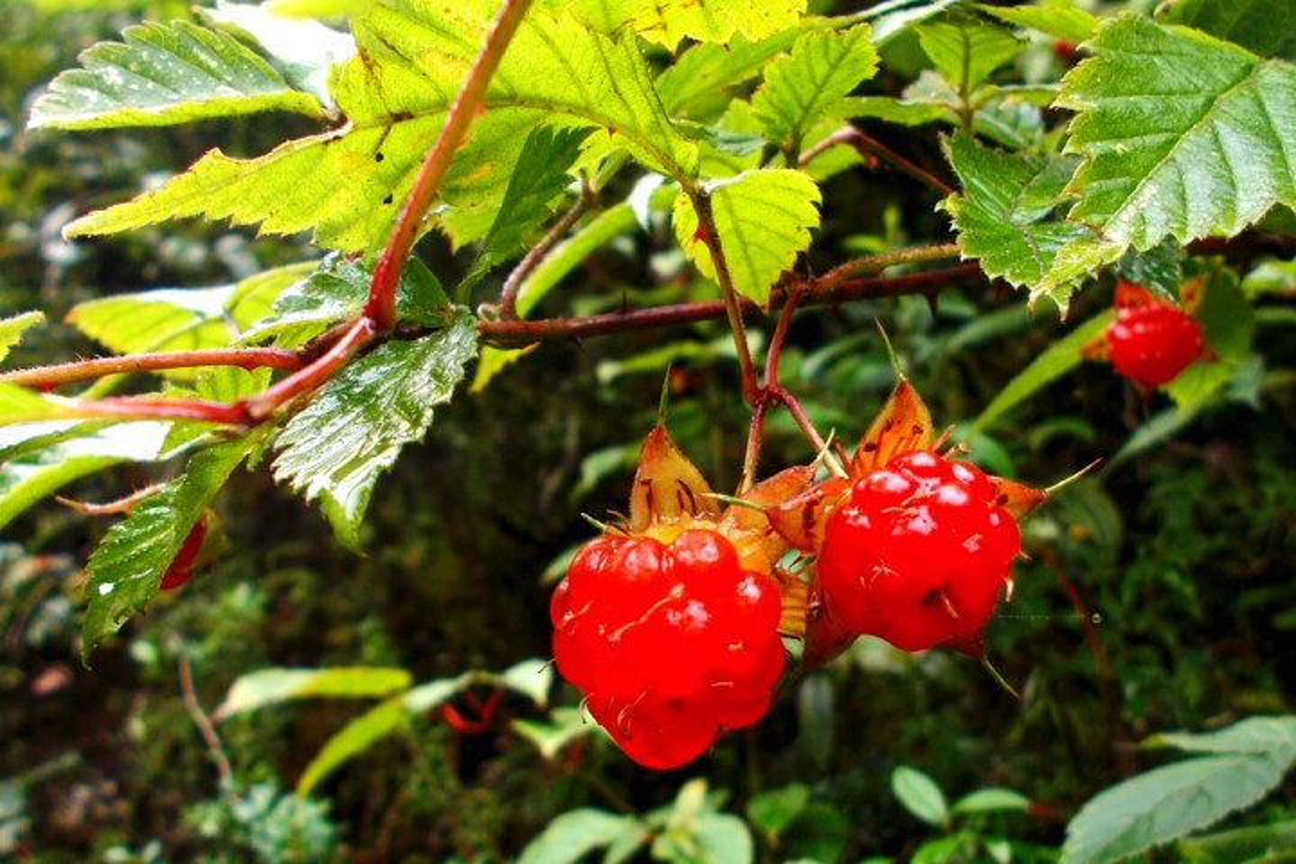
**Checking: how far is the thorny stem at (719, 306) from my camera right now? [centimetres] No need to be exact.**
Around 14 centimetres.

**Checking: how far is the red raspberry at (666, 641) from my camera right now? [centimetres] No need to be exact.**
Around 11 centimetres.

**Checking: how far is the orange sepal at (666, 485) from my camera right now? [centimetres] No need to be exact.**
Around 12 centimetres.

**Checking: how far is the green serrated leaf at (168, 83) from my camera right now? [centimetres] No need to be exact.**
Around 12 centimetres.

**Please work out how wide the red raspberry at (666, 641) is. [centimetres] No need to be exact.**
Maybe 2 centimetres.

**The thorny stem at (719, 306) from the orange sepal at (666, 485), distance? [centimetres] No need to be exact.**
The distance is about 3 centimetres.

